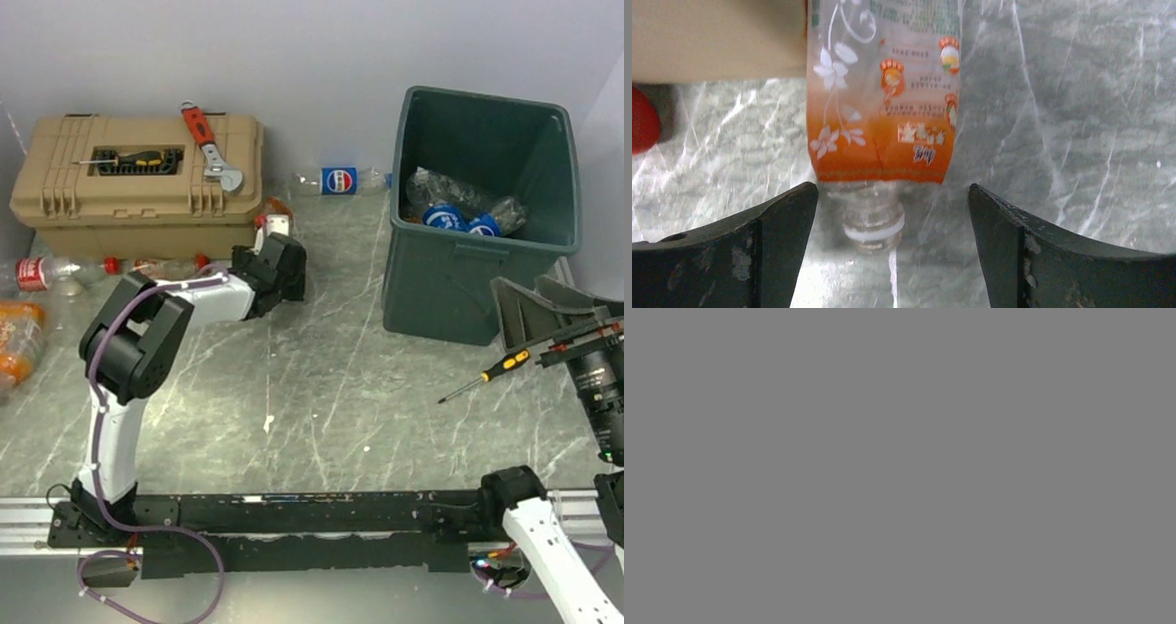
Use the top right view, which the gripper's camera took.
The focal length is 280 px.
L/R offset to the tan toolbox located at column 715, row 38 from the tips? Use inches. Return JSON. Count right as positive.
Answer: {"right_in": -2.2}
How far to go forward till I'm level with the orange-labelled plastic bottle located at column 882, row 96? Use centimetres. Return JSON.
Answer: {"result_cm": 0.6}
